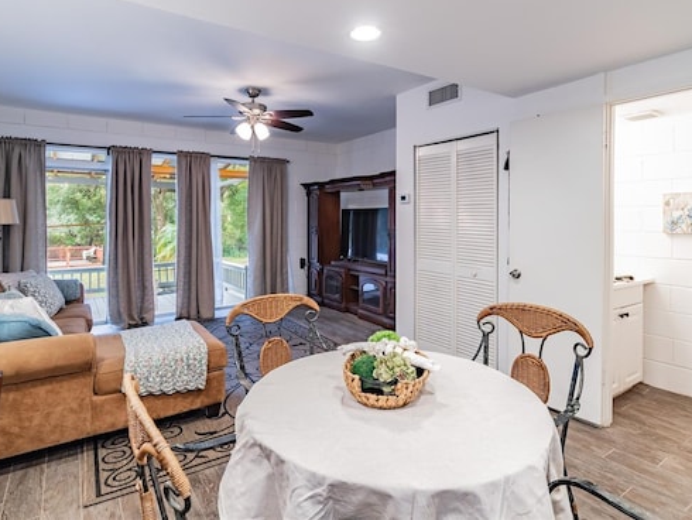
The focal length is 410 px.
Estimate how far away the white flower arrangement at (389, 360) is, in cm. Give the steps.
Edge pixels: (355, 366), (437, 366)
Real span ≈ 28.5 cm
Apparent span = 437 − 355 = 82 px
Distance from the camera = focal length × real span / apparent span = 410 × 28.5 / 82 = 142.5 cm
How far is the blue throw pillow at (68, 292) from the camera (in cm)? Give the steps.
Edge pixels: (57, 287), (83, 287)
Real span ≈ 28.2 cm
Apparent span = 83 − 57 = 26 px
Distance from the camera = focal length × real span / apparent span = 410 × 28.2 / 26 = 444.7 cm
